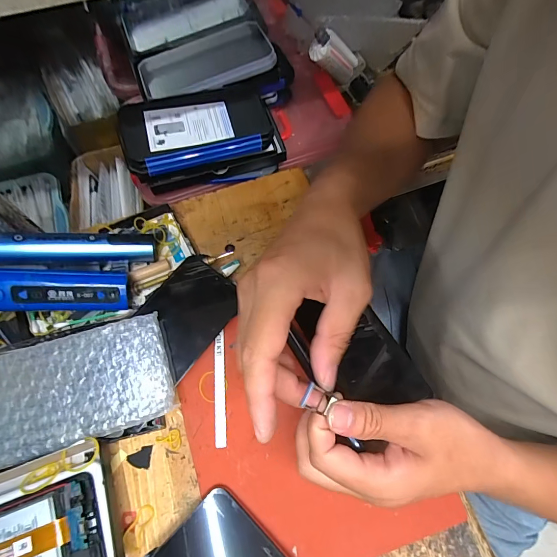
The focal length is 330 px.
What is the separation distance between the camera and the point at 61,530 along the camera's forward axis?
0.745ft

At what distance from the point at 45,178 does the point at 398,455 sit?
62.3cm

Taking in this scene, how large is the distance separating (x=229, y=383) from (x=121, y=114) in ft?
1.119

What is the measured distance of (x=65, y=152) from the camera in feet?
1.927

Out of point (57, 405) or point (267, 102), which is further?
point (267, 102)

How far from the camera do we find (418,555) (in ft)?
0.777

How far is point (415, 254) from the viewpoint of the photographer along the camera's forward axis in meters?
0.519

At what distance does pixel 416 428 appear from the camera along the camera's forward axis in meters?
0.193

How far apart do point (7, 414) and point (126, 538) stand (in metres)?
0.139

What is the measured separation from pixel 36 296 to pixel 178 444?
6.95 inches

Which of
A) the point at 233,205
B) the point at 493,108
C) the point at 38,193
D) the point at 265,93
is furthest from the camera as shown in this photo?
the point at 38,193

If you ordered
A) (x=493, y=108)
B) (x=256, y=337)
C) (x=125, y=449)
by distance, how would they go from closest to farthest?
(x=256, y=337), (x=493, y=108), (x=125, y=449)

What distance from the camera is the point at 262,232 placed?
388mm

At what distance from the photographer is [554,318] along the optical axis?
0.229m

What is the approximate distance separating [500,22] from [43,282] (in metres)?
0.397

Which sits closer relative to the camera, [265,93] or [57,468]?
[57,468]

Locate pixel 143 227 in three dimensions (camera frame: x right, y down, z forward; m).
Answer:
(-0.148, -0.053, 0.386)

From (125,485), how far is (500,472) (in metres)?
0.287

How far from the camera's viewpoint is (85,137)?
58.1cm

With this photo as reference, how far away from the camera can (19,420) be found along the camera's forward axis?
27.0 centimetres

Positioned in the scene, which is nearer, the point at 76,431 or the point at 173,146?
the point at 76,431

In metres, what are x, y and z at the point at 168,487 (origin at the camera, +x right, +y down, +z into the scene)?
(-0.094, 0.180, 0.270)

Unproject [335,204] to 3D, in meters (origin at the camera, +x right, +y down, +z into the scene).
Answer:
(0.038, -0.047, 0.224)
